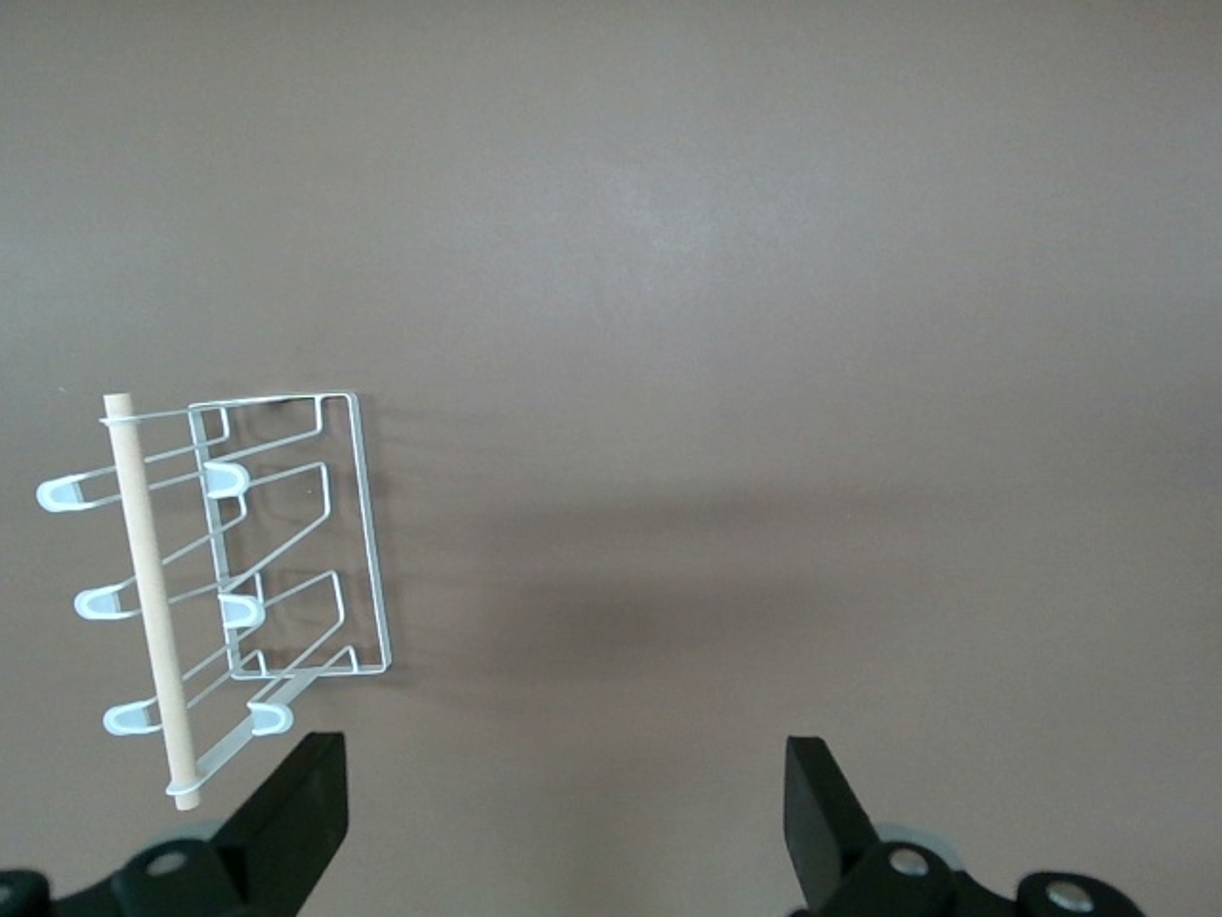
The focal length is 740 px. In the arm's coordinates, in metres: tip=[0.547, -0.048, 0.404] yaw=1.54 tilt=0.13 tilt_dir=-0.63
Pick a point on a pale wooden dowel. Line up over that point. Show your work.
Pale wooden dowel: pixel (125, 438)
Spot straight below the gripper: (642, 445)
Gap right in the image ~ -0.281 m
Gap up in the image ~ 0.034 m
Image right, in the arm's axes = (cos(yaw), sin(yaw)) = (cos(1.54), sin(1.54)) = (0.031, 1.000)
Image up, in the arm's axes = (-sin(yaw), cos(yaw)) = (-1.000, 0.031)
Move = gap right * image right + gap up * image up = -0.281 * (0.031, 1.000) + 0.034 * (-1.000, 0.031) = (-0.043, -0.280) m
New position = tip + move = (0.547, -0.048) + (-0.043, -0.280) = (0.504, -0.328) m
Length of the move = sqrt((-0.043)**2 + (-0.280)**2) = 0.283 m
Lined up already (within 0.02 m)? 0.283 >= 0.02, so no
